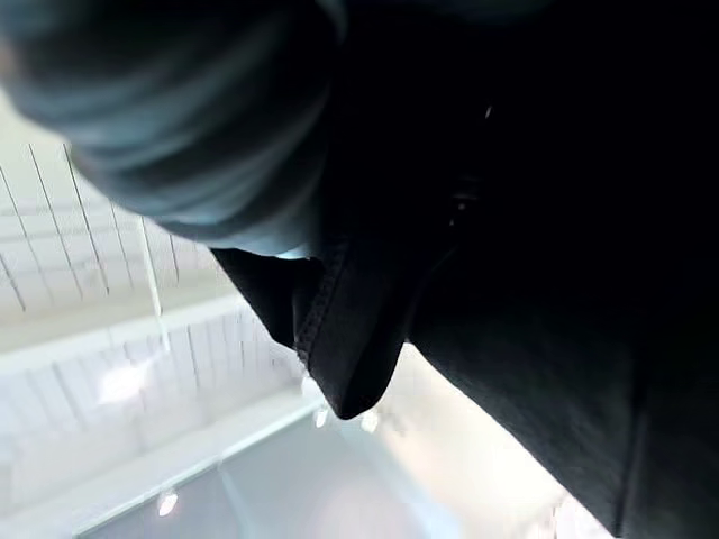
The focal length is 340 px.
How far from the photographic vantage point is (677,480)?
0.056 m

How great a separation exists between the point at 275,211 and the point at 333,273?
1.9 cm

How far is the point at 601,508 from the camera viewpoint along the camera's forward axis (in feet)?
0.237

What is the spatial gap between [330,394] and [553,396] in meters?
0.049

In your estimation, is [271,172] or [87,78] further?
[271,172]

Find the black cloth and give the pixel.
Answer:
(540, 280)

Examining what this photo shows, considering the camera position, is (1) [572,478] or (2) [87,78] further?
(1) [572,478]

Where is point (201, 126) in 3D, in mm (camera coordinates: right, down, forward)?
(-24, -26, 55)

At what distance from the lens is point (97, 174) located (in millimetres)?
61

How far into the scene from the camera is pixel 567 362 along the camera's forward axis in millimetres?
67

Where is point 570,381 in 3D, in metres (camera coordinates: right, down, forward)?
(0.043, 0.019, 0.067)

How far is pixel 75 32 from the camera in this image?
1.69 inches

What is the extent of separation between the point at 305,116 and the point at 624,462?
89mm

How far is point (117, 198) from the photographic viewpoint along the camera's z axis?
0.064 meters

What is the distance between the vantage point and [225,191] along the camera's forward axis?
0.210 ft

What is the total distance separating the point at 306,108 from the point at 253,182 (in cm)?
1.7

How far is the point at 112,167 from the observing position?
5.9 centimetres
